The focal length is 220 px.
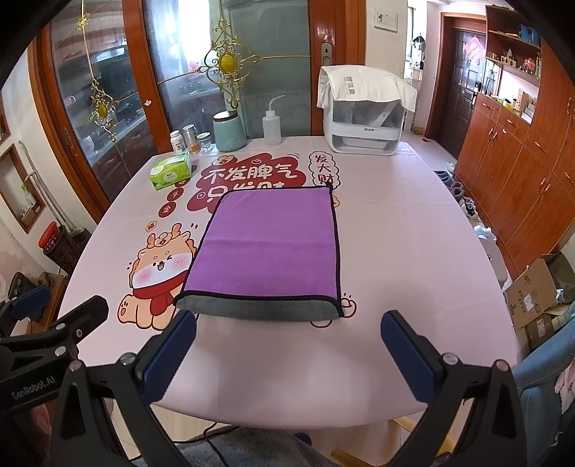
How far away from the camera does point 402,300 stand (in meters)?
0.35

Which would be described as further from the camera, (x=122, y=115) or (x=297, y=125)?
(x=122, y=115)

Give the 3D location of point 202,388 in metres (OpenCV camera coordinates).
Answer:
(-0.136, 0.223, 0.276)

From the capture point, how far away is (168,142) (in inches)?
30.76

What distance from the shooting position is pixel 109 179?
1009 millimetres

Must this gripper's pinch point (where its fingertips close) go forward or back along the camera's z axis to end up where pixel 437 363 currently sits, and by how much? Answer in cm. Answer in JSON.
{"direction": "back", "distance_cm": 6.7}

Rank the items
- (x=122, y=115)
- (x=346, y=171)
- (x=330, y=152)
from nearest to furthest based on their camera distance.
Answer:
(x=346, y=171) < (x=330, y=152) < (x=122, y=115)

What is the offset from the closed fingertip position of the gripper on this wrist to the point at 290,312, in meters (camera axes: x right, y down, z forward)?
(0.002, 0.069, 0.212)

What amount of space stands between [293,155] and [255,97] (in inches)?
12.02

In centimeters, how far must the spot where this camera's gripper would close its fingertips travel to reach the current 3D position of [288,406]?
23.6

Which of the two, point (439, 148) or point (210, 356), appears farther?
point (439, 148)

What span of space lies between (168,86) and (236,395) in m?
1.01

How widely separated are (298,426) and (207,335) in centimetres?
21.0

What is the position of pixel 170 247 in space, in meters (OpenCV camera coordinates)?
(-0.274, 0.001, 0.460)

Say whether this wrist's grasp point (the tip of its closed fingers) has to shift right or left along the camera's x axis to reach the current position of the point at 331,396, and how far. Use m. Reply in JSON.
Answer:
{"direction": "right", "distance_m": 0.062}

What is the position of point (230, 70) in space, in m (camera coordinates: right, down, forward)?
(-0.208, -0.637, 0.584)

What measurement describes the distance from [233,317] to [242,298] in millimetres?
36

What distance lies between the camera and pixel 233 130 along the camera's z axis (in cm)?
67.2

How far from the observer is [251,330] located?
339 millimetres

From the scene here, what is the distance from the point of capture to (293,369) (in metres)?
0.30

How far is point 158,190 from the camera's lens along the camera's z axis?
618 mm

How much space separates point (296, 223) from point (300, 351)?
26.7cm

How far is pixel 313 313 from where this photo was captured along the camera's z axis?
0.34m

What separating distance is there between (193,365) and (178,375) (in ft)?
0.11

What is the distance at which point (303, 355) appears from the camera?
0.31m

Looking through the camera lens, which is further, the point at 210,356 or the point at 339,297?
the point at 339,297

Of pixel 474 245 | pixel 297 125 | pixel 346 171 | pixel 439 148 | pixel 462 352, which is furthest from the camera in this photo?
pixel 439 148
